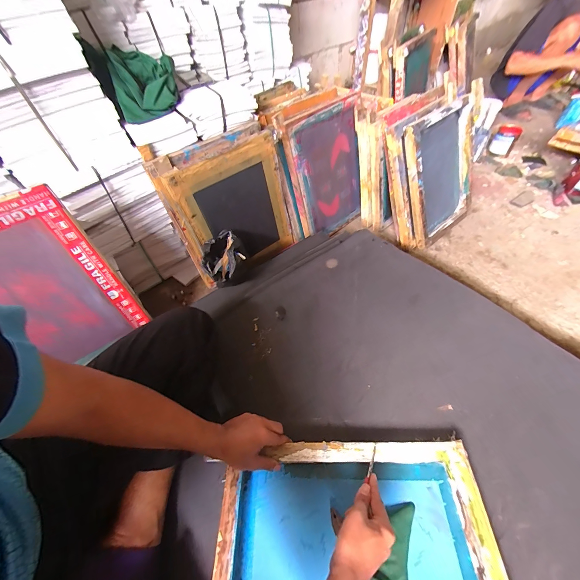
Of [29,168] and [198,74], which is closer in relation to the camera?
[29,168]

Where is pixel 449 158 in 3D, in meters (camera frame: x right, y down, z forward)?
(0.600, -0.497, 1.001)

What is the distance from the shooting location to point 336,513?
47.6cm

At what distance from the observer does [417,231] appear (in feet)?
3.33

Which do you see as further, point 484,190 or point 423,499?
point 484,190

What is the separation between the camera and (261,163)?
82.3 cm

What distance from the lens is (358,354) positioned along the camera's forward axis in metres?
0.69

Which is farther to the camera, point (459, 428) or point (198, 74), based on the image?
point (198, 74)

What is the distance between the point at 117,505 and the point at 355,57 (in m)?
1.95

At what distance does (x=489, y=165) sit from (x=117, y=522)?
1.85 m

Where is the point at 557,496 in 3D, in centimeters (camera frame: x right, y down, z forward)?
(49.3, 38.0, 48.9)

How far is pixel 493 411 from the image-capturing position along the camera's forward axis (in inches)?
22.73

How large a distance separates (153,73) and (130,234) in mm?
448

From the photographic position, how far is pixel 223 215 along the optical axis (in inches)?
33.48

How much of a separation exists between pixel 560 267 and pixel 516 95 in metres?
1.26

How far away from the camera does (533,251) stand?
39.47 inches

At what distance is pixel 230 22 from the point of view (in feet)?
2.83

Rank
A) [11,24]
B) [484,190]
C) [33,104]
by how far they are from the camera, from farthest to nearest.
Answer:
[484,190]
[33,104]
[11,24]

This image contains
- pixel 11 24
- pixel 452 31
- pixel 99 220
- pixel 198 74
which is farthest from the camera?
pixel 452 31

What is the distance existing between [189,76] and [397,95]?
961mm

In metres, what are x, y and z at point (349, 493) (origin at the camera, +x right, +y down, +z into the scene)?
(0.112, 0.384, 0.502)

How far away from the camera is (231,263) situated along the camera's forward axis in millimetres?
777

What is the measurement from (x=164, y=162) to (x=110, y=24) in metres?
0.40
